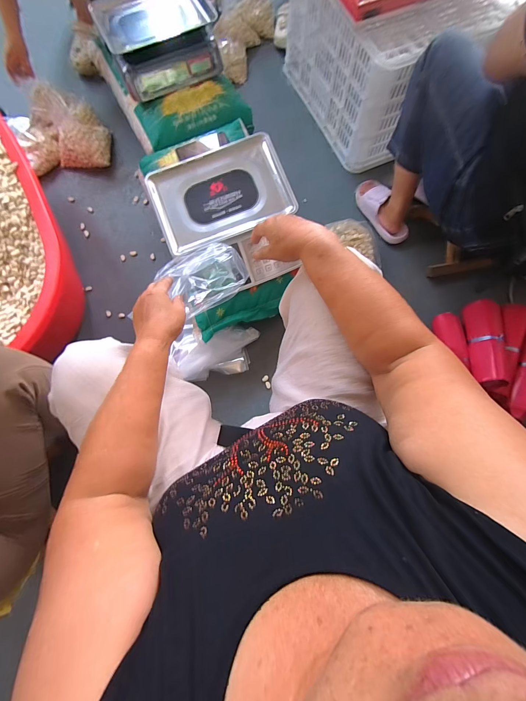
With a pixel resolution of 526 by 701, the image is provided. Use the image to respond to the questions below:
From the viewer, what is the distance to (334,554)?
0.204 m

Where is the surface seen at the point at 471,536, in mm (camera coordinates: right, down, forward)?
(133, 119, 182)

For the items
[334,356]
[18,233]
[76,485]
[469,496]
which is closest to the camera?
[469,496]

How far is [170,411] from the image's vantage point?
456 millimetres

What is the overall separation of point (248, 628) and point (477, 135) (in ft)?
2.966

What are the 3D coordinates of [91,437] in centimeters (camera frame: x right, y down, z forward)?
(-21.2, 10.8, 35.1)

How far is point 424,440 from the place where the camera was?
0.855 ft

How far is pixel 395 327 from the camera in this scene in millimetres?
356

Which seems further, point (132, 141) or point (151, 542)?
point (132, 141)

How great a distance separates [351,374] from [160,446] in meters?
0.302

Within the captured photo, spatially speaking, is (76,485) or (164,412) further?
(164,412)

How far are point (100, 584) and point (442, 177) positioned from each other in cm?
96.0

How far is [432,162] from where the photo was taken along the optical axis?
0.717m

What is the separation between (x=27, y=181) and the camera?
737 mm

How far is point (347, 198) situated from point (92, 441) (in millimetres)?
1019

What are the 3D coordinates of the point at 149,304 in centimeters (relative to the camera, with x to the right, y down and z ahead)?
(-17.2, -6.9, 43.2)

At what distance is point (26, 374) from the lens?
487 millimetres

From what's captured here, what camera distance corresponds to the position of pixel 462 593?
0.162 m

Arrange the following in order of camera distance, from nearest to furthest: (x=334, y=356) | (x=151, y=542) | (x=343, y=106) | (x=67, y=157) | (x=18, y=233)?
(x=151, y=542), (x=334, y=356), (x=18, y=233), (x=343, y=106), (x=67, y=157)

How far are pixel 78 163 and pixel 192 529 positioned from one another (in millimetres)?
1246

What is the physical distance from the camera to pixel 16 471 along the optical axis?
48.1 centimetres

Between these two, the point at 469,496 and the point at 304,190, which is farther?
the point at 304,190

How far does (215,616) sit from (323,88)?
133.4cm
